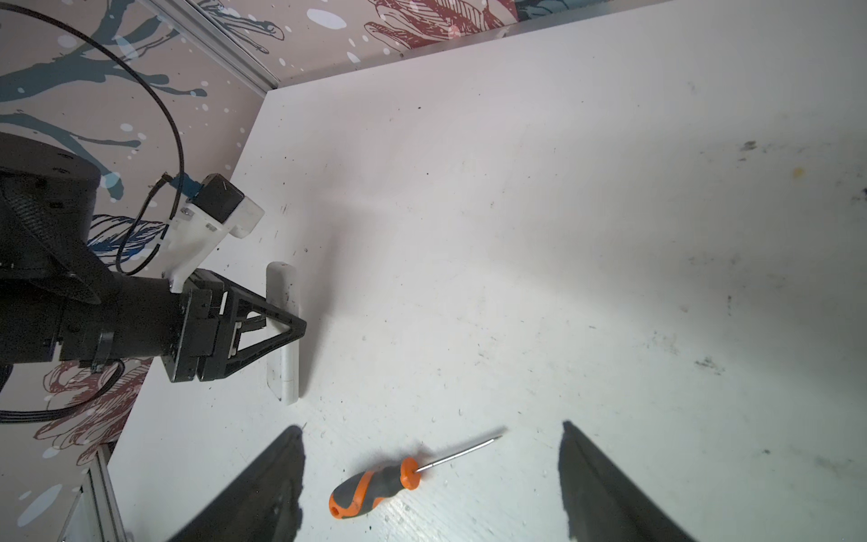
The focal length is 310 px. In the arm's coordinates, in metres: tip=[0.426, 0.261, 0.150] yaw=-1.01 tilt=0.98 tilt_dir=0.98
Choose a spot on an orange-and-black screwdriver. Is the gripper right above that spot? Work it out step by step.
Orange-and-black screwdriver: pixel (375, 483)
Going straight down, the gripper lands at: (533, 418)
Gap right in the image ≈ -0.118 m
Gap up in the image ≈ -0.044 m
Image right, in the arm's axes = (cos(yaw), sin(yaw)) = (cos(-1.01), sin(-1.01)) = (0.532, -0.847)
Image up, in the arm's axes = (-sin(yaw), cos(yaw)) = (0.847, 0.532)
Move = gap right × image right + gap up × image up = -0.118 × (0.532, -0.847) + (-0.044) × (0.847, 0.532) = (-0.100, 0.077) m
Target = tip + move = (0.426, 0.261) + (-0.100, 0.077) = (0.326, 0.338) m
Length of the move = √((-0.100)² + 0.077²) = 0.126 m
Lined up (within 0.02 m)? 0.126 ≥ 0.02, so no
